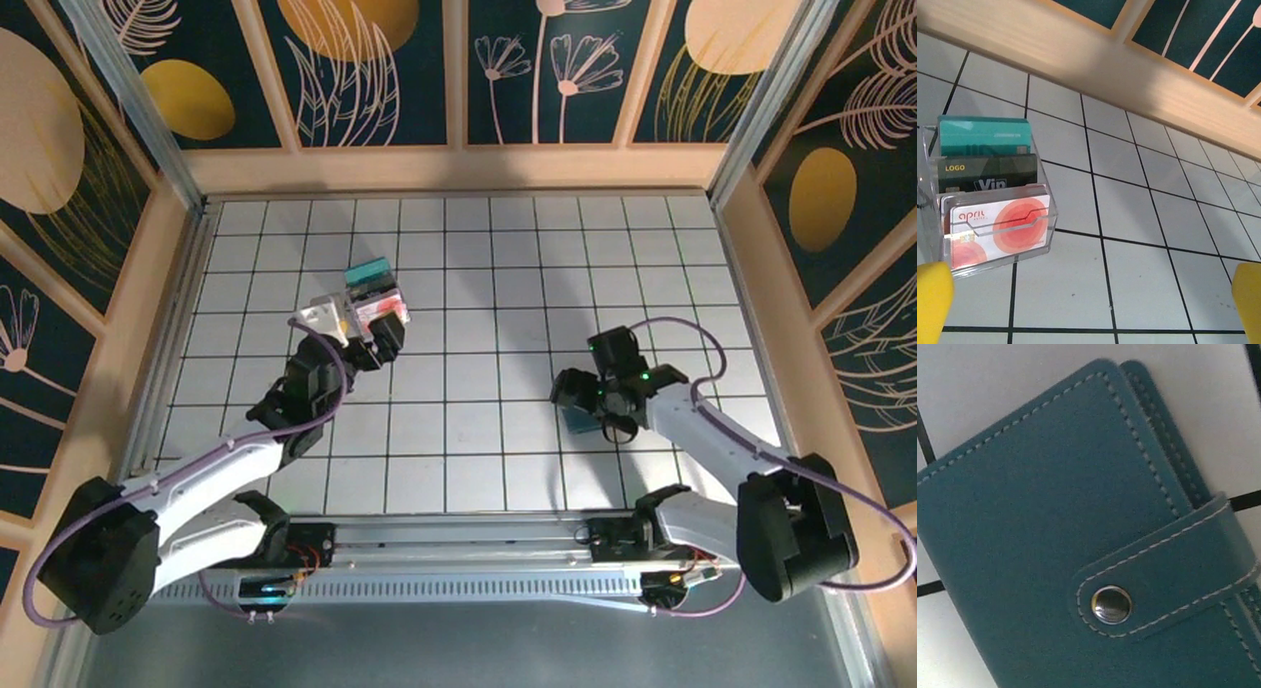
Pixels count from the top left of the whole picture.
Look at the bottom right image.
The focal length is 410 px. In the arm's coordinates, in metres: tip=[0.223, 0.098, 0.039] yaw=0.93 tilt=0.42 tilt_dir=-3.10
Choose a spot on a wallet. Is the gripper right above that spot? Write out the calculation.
Wallet: pixel (1076, 576)
Going straight down, the gripper lands at: (1117, 645)
Offset right in the image ≈ -0.010 m
Offset up in the image ≈ 0.018 m
Image right, in the arm's axes = (cos(yaw), sin(yaw)) = (cos(0.93), sin(0.93)) = (0.598, 0.802)
Image up, in the arm's axes = (-sin(yaw), cos(yaw)) = (-0.802, 0.598)
Move = offset right * image right + offset up * image up = -0.010 * (0.598, 0.802) + 0.018 * (-0.802, 0.598) = (-0.020, 0.003) m
Target = tip + move = (0.223, 0.098) + (-0.020, 0.003) = (0.203, 0.101) m
Length of the move = sqrt((-0.020)^2 + 0.003^2) = 0.02022 m
Lined up (within 0.02 m)? 0.02022 >= 0.02, so no
